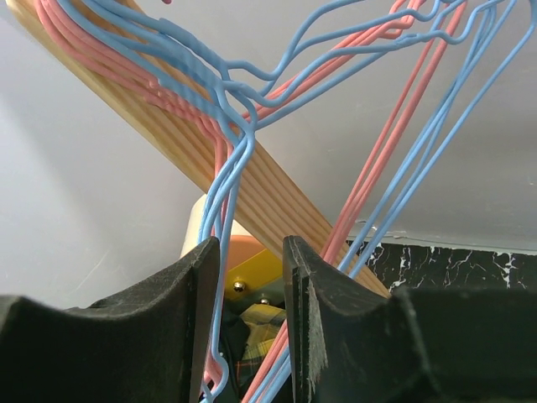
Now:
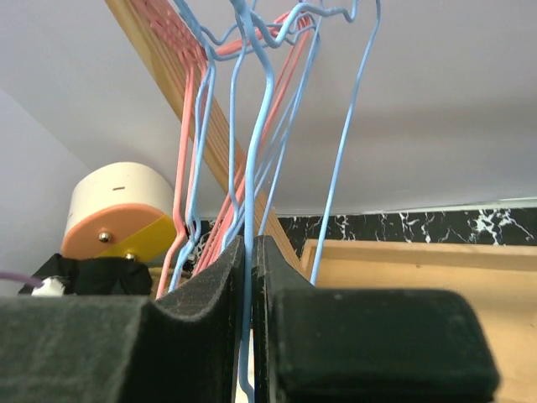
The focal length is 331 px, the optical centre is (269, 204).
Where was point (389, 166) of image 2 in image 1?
out of view
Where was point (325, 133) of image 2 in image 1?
[475, 147]
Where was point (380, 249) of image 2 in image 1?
out of view
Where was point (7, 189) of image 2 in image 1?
[137, 211]
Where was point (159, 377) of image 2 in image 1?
on the gripper
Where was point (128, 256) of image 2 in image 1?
[237, 283]
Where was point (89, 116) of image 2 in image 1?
hidden
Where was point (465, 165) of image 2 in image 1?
out of view
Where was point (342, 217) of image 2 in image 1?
[505, 255]
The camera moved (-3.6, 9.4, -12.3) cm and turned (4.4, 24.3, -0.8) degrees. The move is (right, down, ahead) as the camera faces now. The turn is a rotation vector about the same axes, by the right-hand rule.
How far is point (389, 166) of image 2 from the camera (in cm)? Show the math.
In image 1: out of view, so can't triangulate
Estimated depth ≈ 61.1 cm
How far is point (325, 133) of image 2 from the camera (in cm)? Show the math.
In image 1: (475, 147)
Lens distortion: small
With the camera's turn undone = (475, 147) rotated by (-4.4, -24.3, 0.8) degrees = (313, 181)
Disparity in y = 181 − 133 = 48 px
Pixels from centre = 181 − 204 = -23 px
Depth = (focal length × move down − pixels from centre × move ahead) ÷ disparity = (331 × 9.4 − (-23) × (-12.3)) ÷ 48 = (3111.4 − 282.9) ÷ 48 = 2828.5 ÷ 48 = 58.9 cm
